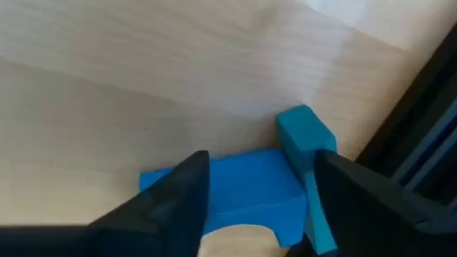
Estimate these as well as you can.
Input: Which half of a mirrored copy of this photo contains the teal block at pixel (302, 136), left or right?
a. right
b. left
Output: b
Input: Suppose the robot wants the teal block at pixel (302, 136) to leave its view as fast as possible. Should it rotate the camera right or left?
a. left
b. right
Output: a
